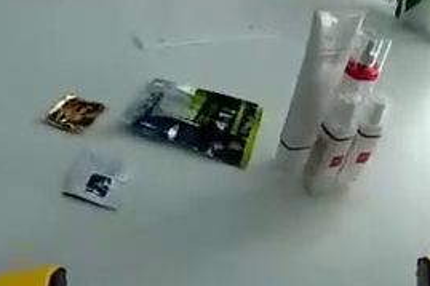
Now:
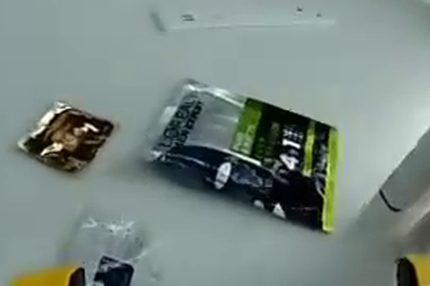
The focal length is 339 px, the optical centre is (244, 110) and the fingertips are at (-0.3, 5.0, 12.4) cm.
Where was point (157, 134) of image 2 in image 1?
[132, 110]
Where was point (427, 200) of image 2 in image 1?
[311, 138]
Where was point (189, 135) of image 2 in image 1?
[153, 110]
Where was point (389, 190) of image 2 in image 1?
[285, 136]
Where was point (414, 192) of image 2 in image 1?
[304, 135]
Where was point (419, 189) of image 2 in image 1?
[306, 132]
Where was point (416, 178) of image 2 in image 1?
[302, 125]
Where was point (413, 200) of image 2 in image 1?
[301, 139]
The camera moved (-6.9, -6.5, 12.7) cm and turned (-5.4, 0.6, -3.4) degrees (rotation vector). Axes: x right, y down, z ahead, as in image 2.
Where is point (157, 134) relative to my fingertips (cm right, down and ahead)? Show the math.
Match in image 1: (132, 110)
Lens distortion: small
Corrected for the turn = (132, 110) rotated by (5.4, -0.6, 3.4) degrees = (129, 71)
Shift in y = 71 - 134 = -63 px
Pixels from centre = 71 - 110 = -39 px
Depth = (focal length * move down - pixels from centre * move ahead) / shift = (339 * (-6.5) - (-39) * 12.7) / (-63) = (-2203.5 - (-495.3)) / (-63) = -1708.2 / (-63) = 27.1 cm
Right of the camera ~ -7.1 cm
Down from the camera ~ 1.9 cm
Offset = (right, down, depth) - fingertips = (-7.1, 1.9, 27.1) - (-0.3, 5.0, 12.4) = (-6.8, -3.1, 14.7) cm
Would closing now pinch that exact spot? no
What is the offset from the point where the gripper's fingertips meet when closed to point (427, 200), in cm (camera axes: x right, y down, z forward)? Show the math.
Match in image 1: (311, 138)
Lens distortion: too large to triangulate
Depth ~ 21.4 cm
Right of the camera ~ 13.3 cm
Down from the camera ~ 6.5 cm
Offset = (right, down, depth) - fingertips = (13.3, 6.5, 21.4) - (-0.3, 5.0, 12.4) = (13.6, 1.5, 9.0) cm
Would closing now pinch that exact spot? no
